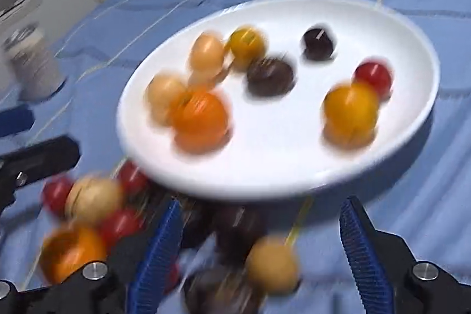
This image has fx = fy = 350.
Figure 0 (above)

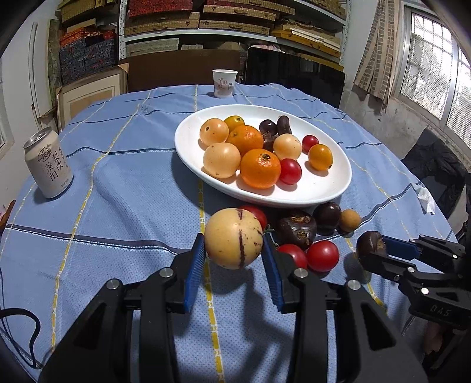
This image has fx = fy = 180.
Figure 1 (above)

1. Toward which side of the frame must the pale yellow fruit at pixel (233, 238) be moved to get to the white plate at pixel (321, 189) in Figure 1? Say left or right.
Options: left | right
right
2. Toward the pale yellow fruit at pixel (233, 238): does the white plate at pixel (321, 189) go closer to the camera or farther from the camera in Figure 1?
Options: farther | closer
closer
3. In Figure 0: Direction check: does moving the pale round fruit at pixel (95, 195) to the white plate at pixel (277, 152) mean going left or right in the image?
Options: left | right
right
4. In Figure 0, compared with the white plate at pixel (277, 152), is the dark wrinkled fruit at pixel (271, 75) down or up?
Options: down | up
up
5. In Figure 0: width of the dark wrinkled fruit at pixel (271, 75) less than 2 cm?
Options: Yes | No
No
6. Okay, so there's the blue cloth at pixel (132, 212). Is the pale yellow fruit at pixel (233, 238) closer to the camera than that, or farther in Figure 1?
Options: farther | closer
closer
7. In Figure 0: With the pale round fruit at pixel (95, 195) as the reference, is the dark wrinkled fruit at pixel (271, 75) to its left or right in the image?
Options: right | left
right
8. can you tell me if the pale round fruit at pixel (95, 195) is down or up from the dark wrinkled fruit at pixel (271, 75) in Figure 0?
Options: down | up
down
